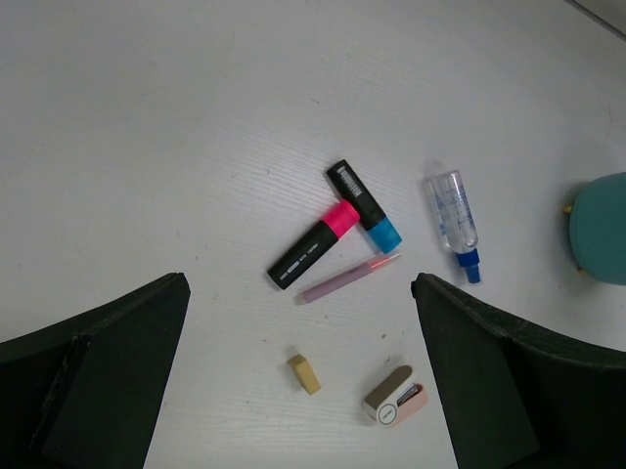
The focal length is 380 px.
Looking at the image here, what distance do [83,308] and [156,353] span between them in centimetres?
23.0

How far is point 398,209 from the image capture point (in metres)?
0.415

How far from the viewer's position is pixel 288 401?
1.199ft

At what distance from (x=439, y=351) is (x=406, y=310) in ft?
0.985

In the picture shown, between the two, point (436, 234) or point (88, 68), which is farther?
point (436, 234)

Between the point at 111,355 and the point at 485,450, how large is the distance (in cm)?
9.5

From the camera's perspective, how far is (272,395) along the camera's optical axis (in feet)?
1.181

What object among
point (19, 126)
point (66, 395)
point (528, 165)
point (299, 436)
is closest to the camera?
point (66, 395)

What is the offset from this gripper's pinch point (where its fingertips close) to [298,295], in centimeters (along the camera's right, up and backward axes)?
(-1.1, -3.8, -22.2)

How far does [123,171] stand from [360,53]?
0.869 ft

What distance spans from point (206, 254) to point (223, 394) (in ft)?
0.417

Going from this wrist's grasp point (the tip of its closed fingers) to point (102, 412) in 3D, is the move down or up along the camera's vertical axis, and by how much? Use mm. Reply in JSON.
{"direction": "down", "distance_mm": 25}

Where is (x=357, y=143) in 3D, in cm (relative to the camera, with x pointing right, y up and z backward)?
(4.3, 10.1, -39.9)

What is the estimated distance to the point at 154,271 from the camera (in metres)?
0.325

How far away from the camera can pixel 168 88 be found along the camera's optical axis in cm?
33.2

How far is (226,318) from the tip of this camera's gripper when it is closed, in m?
0.217

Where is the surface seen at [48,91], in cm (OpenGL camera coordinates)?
(-21.2, 11.8, -30.0)

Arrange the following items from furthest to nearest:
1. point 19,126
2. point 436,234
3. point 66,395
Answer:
point 436,234 > point 19,126 > point 66,395

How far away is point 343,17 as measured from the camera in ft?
1.301

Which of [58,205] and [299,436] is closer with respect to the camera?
[58,205]

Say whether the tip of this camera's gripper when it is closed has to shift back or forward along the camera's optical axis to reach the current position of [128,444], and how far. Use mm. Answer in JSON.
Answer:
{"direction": "back", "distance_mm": 46}

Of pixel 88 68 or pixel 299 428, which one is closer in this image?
pixel 88 68

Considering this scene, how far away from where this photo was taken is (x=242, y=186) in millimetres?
354

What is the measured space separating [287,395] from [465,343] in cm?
29.6

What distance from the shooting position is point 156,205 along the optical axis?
327 millimetres

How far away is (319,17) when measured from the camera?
0.387m

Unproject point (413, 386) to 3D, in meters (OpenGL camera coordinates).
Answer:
(0.101, -0.151, -0.394)
